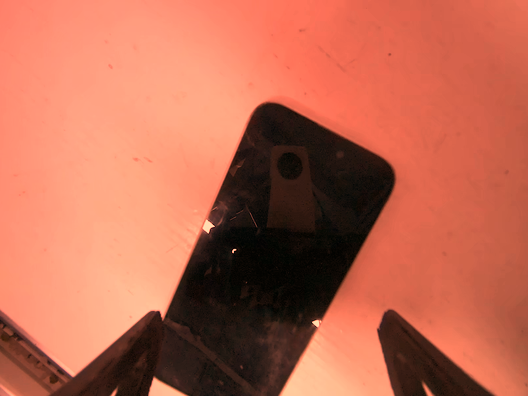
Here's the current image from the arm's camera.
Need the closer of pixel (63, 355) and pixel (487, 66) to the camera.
pixel (487, 66)

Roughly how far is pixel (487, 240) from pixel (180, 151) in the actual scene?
approximately 15.6 centimeters

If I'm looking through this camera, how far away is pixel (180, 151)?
approximately 11.2 centimeters

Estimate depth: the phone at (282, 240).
approximately 10.9 centimeters

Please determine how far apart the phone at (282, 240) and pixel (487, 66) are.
approximately 12.0 centimeters

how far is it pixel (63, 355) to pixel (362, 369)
approximately 16.7 centimeters

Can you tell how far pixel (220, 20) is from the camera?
approximately 10.3 centimeters

